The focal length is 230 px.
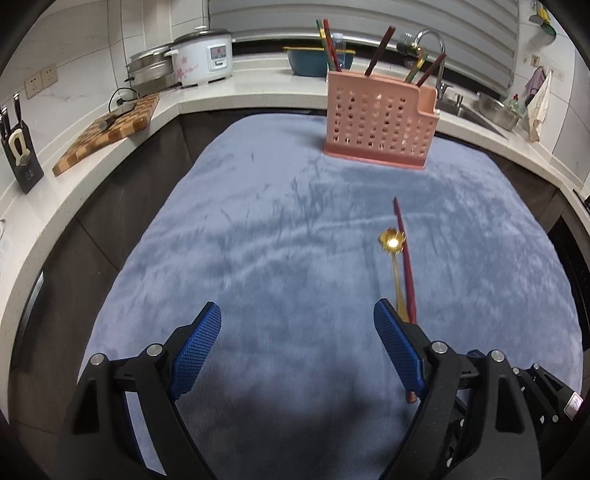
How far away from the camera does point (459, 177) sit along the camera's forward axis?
0.323 metres

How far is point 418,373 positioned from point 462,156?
542 millimetres

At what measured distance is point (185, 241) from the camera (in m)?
0.229

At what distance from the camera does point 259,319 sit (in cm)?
17.4

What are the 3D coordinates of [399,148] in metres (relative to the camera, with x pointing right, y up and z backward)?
(0.169, 0.147, -0.319)

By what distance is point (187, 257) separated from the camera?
214mm

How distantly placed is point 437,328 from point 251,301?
17.0 centimetres

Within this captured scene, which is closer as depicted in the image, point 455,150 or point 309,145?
point 309,145

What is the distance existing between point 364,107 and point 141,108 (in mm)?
565

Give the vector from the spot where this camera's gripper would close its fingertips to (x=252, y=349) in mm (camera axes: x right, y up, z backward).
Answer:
(-33, -50, -27)

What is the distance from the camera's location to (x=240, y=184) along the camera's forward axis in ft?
0.985

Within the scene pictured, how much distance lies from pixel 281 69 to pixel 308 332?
1070mm

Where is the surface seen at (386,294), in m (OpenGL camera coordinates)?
(0.082, -0.050, -0.190)

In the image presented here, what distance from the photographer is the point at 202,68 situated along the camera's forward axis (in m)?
0.589

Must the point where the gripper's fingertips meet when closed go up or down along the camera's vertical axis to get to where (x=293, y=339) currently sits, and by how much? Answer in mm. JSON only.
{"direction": "down", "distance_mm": 43}

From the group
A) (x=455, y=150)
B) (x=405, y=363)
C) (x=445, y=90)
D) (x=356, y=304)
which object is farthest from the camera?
(x=445, y=90)

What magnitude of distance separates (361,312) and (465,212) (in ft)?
0.756

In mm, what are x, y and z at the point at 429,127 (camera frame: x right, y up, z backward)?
(212, 177, -282)

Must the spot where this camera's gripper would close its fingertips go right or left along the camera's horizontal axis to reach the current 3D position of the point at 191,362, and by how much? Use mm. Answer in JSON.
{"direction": "left", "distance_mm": 42}

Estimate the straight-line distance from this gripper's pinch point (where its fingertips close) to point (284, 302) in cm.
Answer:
5.8

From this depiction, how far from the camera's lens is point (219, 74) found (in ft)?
2.135

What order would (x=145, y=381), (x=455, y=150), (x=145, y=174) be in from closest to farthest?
1. (x=145, y=381)
2. (x=455, y=150)
3. (x=145, y=174)

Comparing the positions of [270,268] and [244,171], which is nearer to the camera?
[270,268]

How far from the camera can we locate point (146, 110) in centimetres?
39.6

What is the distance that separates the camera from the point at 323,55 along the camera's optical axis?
57.3cm

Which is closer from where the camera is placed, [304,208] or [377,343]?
[377,343]

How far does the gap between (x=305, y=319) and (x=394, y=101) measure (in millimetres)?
308
